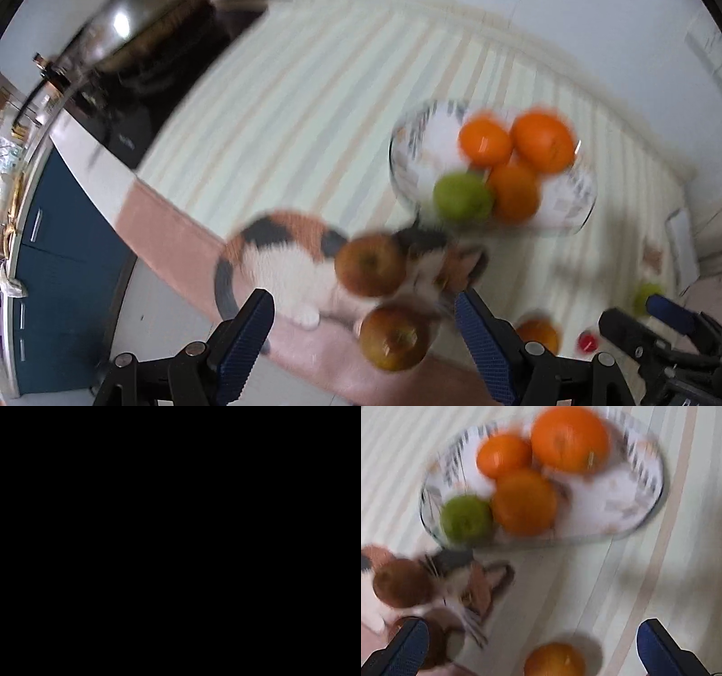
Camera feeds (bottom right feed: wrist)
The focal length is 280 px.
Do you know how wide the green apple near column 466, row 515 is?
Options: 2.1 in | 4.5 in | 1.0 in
2.1 in
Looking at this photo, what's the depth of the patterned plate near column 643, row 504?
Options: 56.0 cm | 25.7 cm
25.7 cm
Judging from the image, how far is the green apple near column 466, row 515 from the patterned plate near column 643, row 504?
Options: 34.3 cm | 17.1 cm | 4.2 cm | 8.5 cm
17.1 cm
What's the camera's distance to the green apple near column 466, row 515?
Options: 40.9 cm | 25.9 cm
25.9 cm
